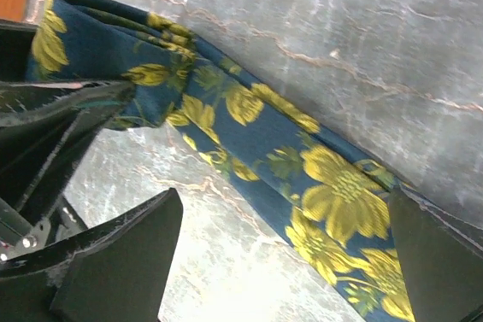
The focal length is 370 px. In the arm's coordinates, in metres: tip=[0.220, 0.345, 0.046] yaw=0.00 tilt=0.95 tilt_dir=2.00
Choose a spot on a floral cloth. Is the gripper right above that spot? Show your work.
Floral cloth: at (313, 184)
Going straight down, the gripper lands at: (314, 188)
Error right in the image ≈ -0.001 m
Error up in the image ≈ 0.002 m
Image right, in the arm's axes = (cos(yaw), sin(yaw)) = (cos(0.00), sin(0.00)) = (1.000, 0.000)
Image up, in the arm's axes = (-sin(yaw), cos(yaw)) = (0.000, 1.000)
Move = error right × image right + error up × image up = -0.001 × (1.000, 0.000) + 0.002 × (0.000, 1.000) = (-0.001, 0.002) m
New position = tip + move = (0.220, 0.345) + (-0.001, 0.002) = (0.219, 0.347) m
Distance to move = √((-0.001)² + 0.002²) = 0.002 m
Lined up (within 0.02 m)? 0.002 < 0.02, so yes
